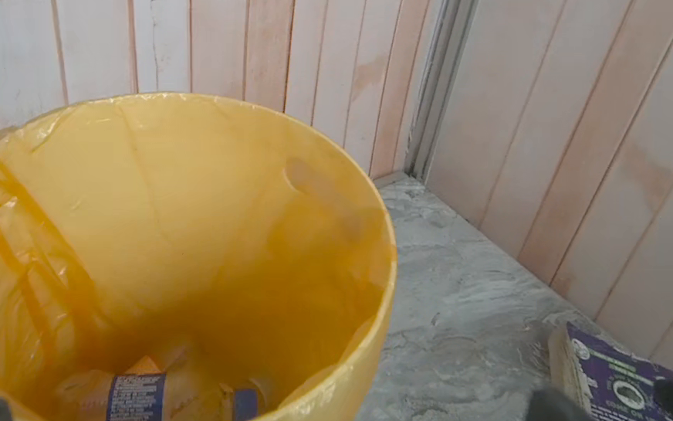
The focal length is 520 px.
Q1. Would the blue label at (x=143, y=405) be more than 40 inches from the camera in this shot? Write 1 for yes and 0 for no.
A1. 0

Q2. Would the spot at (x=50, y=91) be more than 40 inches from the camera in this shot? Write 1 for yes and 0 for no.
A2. 0

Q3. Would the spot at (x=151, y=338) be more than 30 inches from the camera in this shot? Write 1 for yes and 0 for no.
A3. 0

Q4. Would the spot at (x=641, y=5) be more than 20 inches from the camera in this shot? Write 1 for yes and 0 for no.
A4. 1

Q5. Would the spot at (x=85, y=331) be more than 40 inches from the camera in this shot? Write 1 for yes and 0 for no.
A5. 0

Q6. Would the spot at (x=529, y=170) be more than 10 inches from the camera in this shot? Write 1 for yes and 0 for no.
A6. 1

